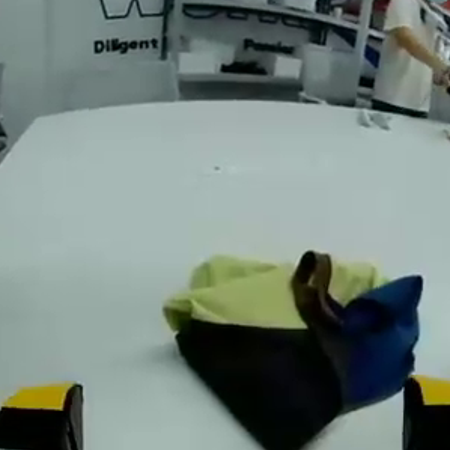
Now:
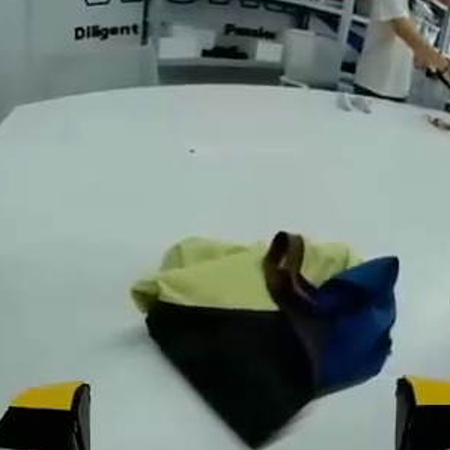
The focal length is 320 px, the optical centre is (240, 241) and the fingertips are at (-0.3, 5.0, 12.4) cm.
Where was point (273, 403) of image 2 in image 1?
[301, 419]
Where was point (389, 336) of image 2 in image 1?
[412, 353]
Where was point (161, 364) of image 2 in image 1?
[190, 381]
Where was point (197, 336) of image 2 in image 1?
[229, 353]
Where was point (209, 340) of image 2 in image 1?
[241, 358]
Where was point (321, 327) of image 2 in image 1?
[348, 345]
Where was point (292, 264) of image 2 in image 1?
[320, 283]
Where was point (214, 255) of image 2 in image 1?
[243, 273]
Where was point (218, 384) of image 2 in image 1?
[248, 401]
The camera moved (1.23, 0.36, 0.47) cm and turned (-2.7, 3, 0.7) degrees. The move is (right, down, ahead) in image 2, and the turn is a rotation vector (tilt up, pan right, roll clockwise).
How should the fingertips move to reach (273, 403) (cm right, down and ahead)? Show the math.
In image 1: (301, 419)
Lens distortion: too large to triangulate
Depth: about 22.1 cm
Right of the camera: about 2.5 cm
Down from the camera: about 12.3 cm
From the fingertips = (right, down, depth) - fingertips = (2.5, 12.3, 22.1) - (-0.3, 5.0, 12.4) = (2.8, 7.3, 9.7) cm
Between the fingers? no
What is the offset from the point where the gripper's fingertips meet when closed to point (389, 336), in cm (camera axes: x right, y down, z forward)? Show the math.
In image 1: (412, 353)
Lens distortion: too large to triangulate
Depth: about 27.3 cm
Right of the camera: about 14.2 cm
Down from the camera: about 9.0 cm
From the fingertips = (right, down, depth) - fingertips = (14.2, 9.0, 27.3) - (-0.3, 5.0, 12.4) = (14.5, 4.0, 14.9) cm
Between the fingers? no
